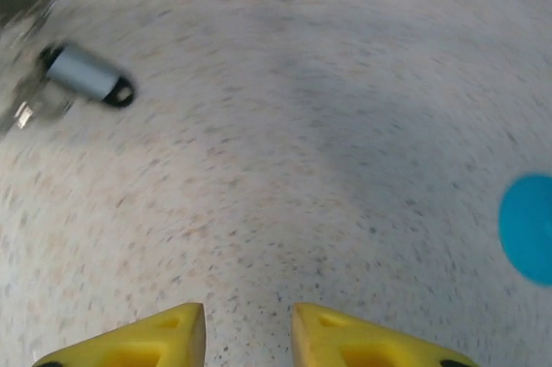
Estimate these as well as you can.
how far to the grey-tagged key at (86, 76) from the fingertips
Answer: About 16.0 cm straight-line.
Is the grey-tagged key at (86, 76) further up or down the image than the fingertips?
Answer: In the image, the grey-tagged key at (86, 76) appears further up.
